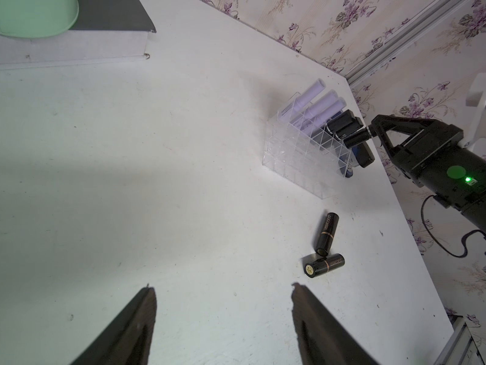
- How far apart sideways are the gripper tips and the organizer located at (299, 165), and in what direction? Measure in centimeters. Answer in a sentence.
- Laterally, the organizer located at (299, 165) lies away from the gripper tips by 13.7 cm to the right.
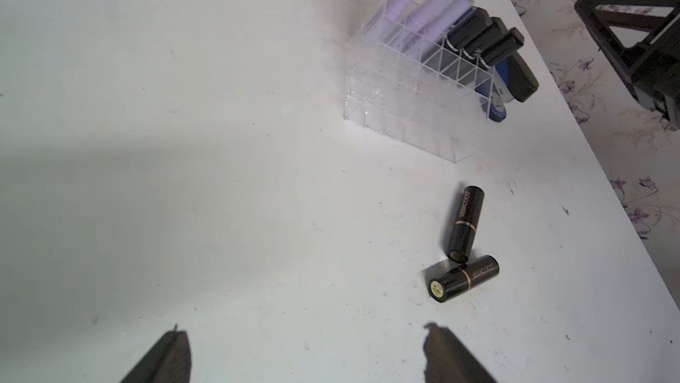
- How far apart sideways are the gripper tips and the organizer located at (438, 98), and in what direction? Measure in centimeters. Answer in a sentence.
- Laterally, the organizer located at (438, 98) lies away from the gripper tips by 15.2 cm to the right.
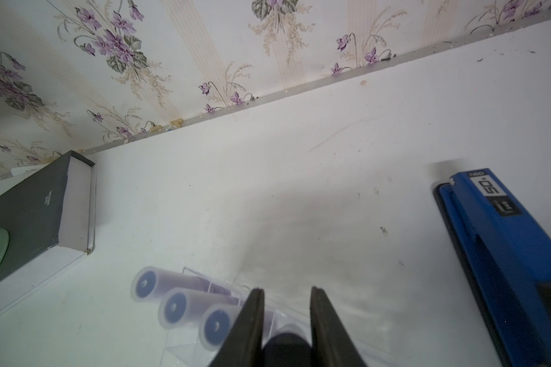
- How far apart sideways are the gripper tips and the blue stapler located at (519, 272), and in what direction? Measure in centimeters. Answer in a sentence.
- Laterally, the blue stapler located at (519, 272) lies away from the gripper tips by 14.0 cm to the right.
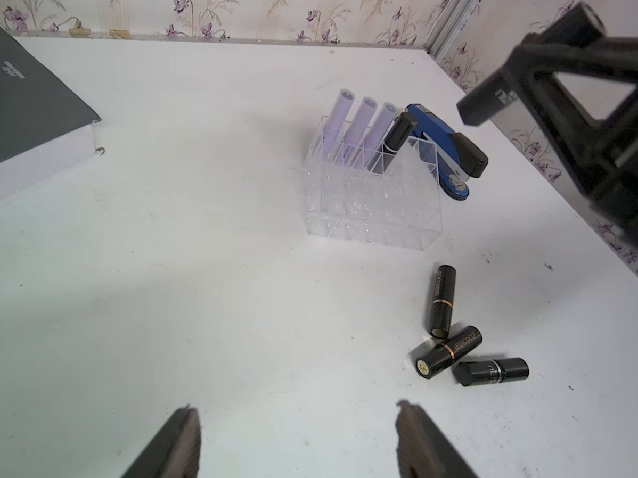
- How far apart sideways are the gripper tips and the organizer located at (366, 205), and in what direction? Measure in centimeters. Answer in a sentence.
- Laterally, the organizer located at (366, 205) lies away from the gripper tips by 7.8 cm to the right.
